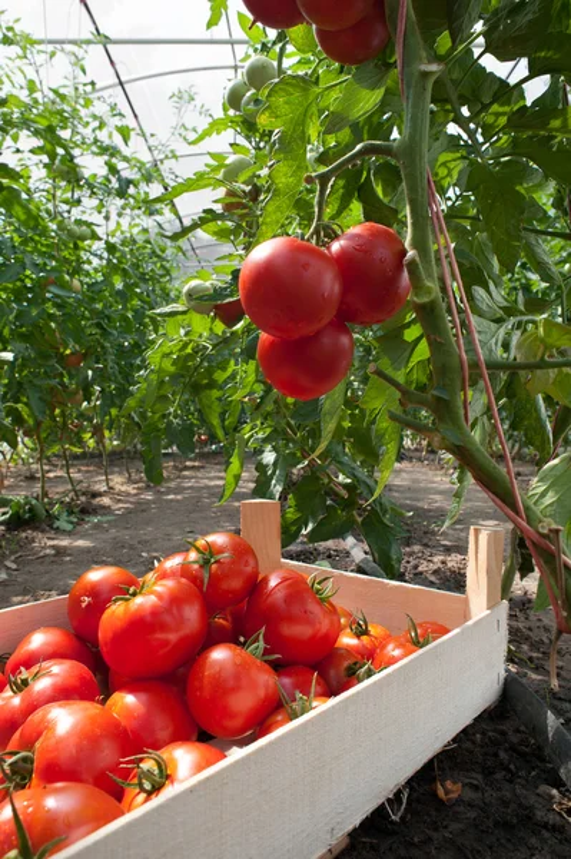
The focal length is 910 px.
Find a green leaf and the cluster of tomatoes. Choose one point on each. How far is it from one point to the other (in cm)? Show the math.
Green leaf: at (288, 148), depth ~ 62.8 cm
Cluster of tomatoes: at (319, 302), depth ~ 55.8 cm
Difference across the image ~ 11.8 cm
Depth difference = 62.8 - 55.8 = 7.0 cm
Total distance = sqrt(difference across the image**2 + depth difference**2) = sqrt(11.8**2 + 7.0**2) = 13.7 cm
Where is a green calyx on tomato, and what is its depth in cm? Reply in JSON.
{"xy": [145, 772], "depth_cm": 66.7}
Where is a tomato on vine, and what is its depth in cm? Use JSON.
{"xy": [289, 288], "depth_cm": 54.7}
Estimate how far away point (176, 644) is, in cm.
82.7
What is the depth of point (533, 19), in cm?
64.1
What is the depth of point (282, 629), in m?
0.887
